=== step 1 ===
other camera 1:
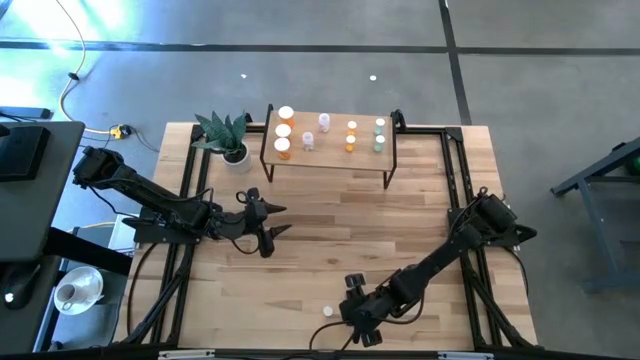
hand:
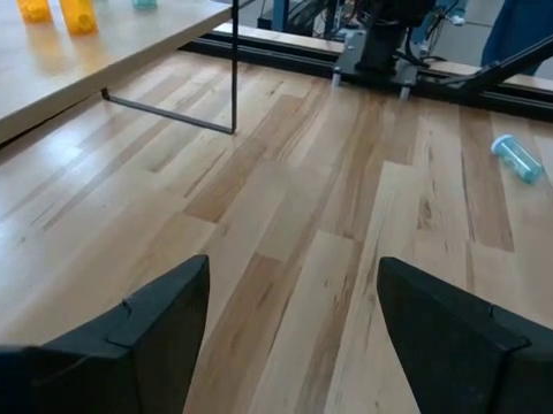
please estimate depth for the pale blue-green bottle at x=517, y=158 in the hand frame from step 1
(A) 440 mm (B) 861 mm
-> A
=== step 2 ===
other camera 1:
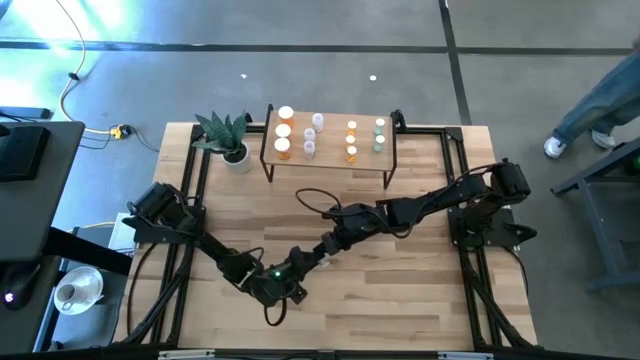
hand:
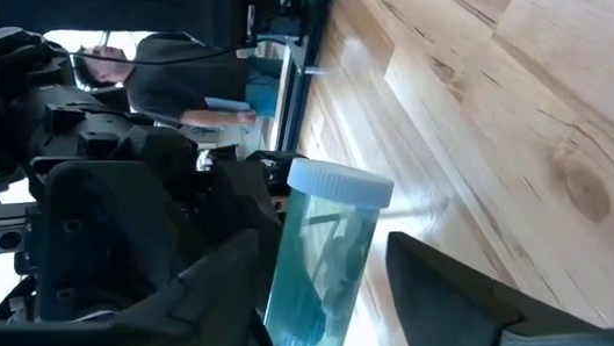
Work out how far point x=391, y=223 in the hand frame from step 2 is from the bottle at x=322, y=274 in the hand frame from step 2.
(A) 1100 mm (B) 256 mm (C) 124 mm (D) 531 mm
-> B
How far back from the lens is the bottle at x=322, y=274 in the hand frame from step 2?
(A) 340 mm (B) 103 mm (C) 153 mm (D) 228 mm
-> B
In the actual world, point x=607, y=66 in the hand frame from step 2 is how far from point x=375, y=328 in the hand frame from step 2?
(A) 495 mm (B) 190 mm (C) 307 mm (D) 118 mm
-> C
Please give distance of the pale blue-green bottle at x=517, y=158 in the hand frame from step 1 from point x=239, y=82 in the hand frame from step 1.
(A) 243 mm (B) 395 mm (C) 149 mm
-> B
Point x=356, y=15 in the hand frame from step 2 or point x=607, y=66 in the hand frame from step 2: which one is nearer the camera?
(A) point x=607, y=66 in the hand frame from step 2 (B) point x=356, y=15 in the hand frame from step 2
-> A
